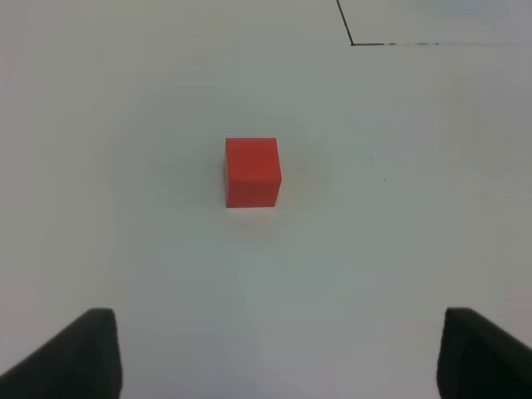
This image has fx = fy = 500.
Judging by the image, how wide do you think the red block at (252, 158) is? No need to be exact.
0.04 metres
